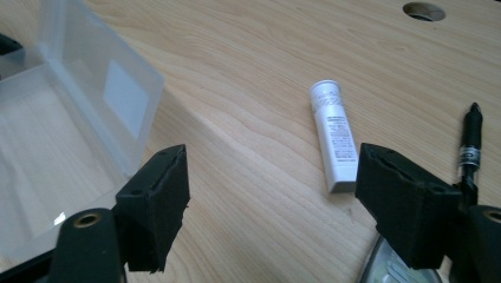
Teleop here, how wide is the white tube so I can set the jaws? 2.2cm
Length of the straight line joining the black pen at (472,122) and the white tube at (339,156)? 12.2cm
Please compare the white tube and the frosted plastic case and say which is nearer to the camera. the white tube
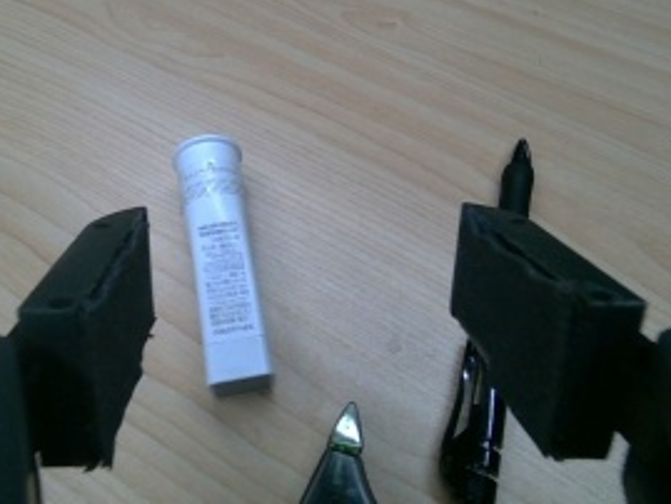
Length of the straight line joining the black pen at (470,452) and the white tube at (238,373)? 7.1cm
